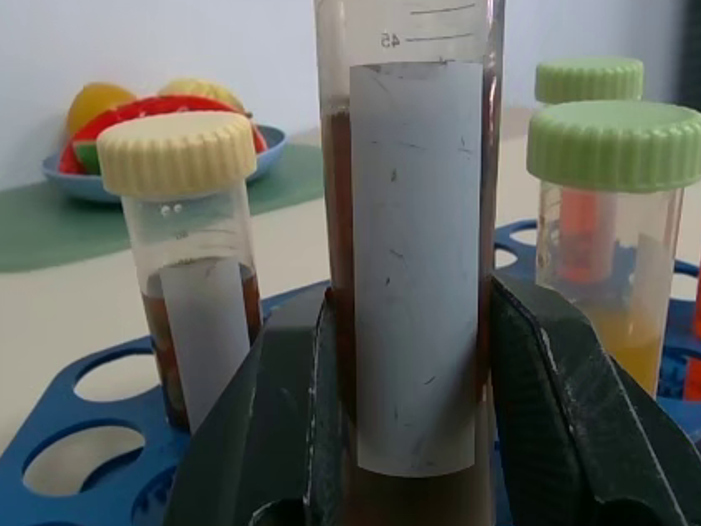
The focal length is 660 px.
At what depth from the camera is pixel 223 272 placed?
159mm

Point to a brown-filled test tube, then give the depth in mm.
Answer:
(408, 260), 86 mm

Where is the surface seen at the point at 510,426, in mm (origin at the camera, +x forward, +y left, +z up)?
(84, -20, -21)

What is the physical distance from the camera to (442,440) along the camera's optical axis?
0.093 meters

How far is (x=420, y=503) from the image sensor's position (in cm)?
9.6

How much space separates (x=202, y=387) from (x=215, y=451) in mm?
105

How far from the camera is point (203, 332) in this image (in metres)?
0.161

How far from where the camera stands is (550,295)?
3.45 inches

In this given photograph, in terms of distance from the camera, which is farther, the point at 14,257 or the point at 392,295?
the point at 14,257

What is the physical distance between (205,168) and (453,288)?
7.8 cm

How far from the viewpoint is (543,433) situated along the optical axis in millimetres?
69

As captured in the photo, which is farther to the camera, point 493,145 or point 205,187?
point 205,187

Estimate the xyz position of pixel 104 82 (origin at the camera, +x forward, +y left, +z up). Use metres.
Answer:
(0.582, 0.219, 0.162)

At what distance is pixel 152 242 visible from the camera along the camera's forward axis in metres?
0.155

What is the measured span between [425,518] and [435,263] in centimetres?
3.9

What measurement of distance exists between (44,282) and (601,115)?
0.347 metres

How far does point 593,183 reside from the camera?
13.1cm

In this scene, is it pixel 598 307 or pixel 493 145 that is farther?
pixel 598 307
